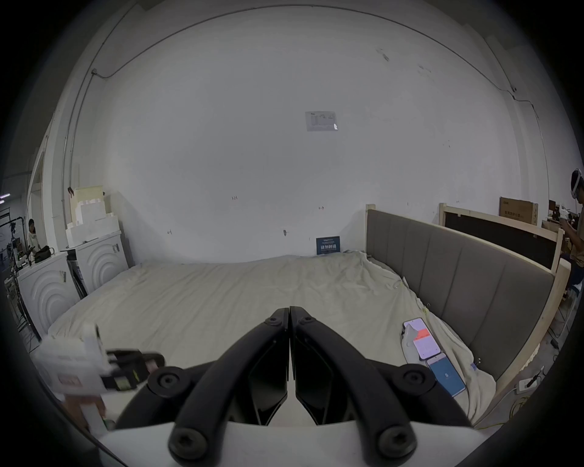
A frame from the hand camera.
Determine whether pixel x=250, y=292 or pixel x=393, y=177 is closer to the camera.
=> pixel x=250, y=292
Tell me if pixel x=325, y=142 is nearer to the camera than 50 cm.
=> No.
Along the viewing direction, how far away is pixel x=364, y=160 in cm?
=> 112.2
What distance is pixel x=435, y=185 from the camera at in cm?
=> 115.1
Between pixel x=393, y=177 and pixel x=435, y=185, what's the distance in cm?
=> 48.5
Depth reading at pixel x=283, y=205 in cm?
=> 119.4
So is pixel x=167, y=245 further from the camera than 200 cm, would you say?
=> No.
